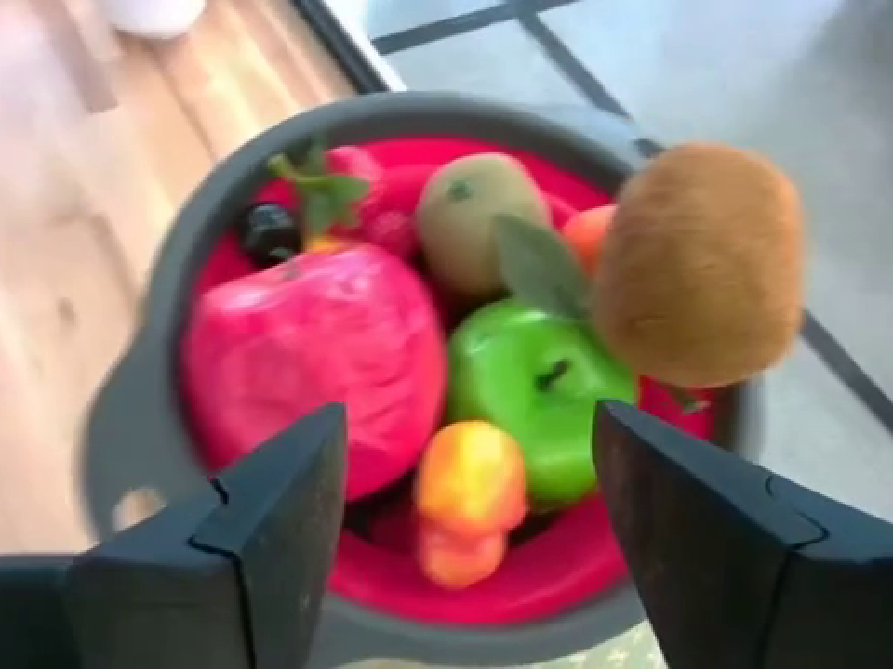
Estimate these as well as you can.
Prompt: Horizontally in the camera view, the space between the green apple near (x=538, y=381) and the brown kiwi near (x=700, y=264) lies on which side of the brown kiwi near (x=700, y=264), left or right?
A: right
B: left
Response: B: left

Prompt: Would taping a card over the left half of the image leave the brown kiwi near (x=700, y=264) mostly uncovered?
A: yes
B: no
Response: A: yes

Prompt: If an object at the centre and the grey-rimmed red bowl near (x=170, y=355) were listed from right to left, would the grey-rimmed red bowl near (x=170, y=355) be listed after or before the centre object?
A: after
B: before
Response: A: after

